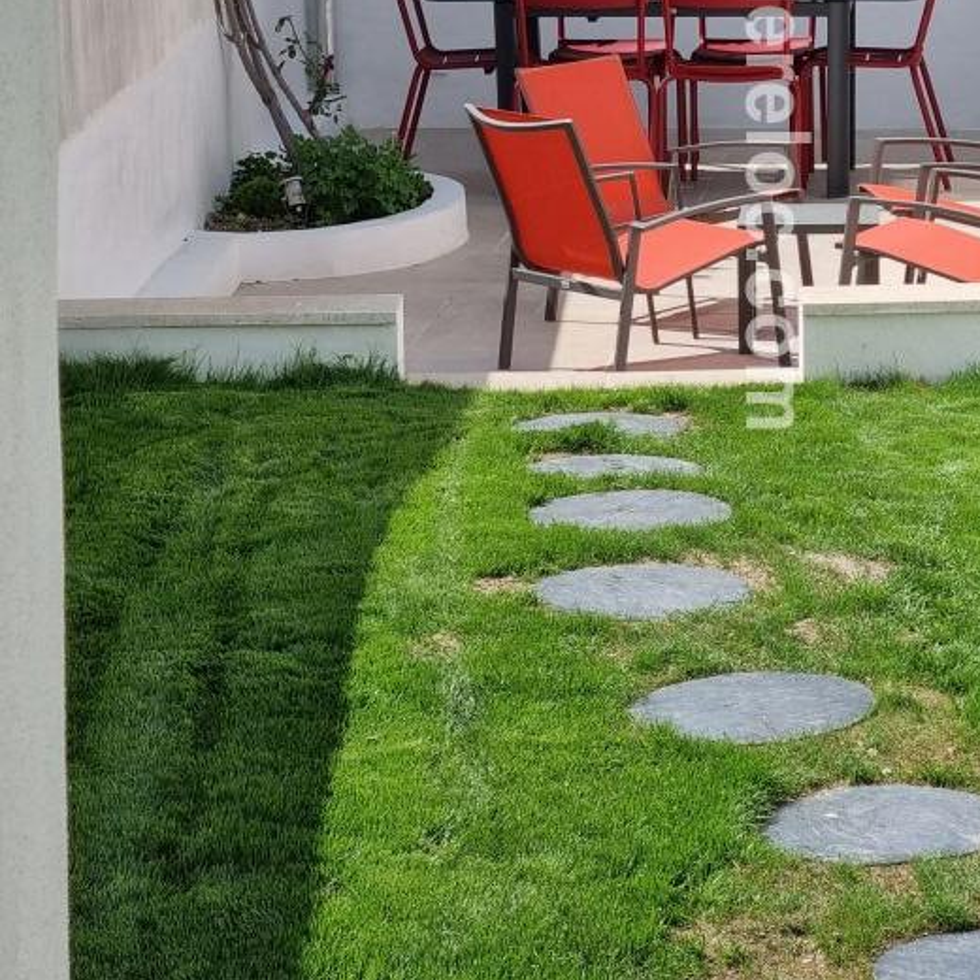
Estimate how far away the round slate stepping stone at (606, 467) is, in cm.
594.9
